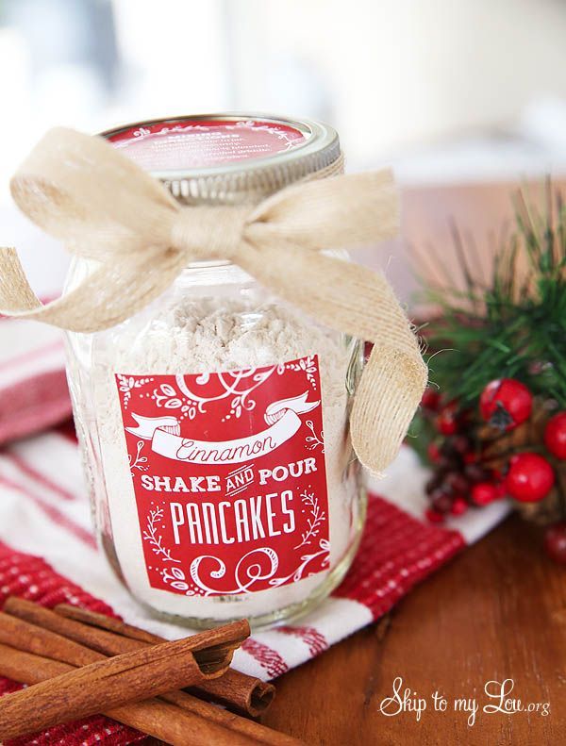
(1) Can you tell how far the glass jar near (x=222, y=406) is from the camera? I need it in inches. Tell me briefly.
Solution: 16.0 inches.
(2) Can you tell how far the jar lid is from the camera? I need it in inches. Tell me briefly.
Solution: 16.2 inches.
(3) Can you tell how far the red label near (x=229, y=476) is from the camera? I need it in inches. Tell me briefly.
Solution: 16.4 inches.
